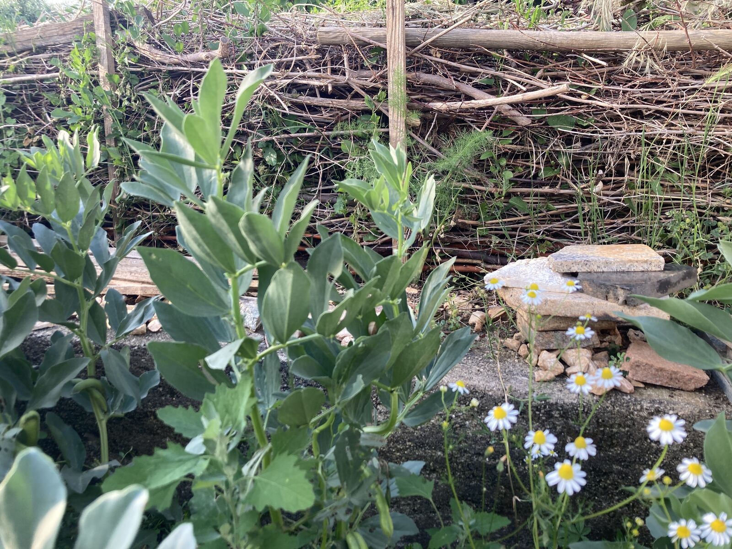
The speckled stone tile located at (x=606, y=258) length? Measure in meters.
~0.166 m

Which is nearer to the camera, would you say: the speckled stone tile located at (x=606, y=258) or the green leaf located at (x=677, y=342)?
the green leaf

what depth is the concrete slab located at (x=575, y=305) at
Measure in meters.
~0.831 m

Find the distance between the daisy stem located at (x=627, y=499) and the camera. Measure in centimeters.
~48.3 cm

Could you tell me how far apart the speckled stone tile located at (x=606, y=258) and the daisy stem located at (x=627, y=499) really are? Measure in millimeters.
~452 mm

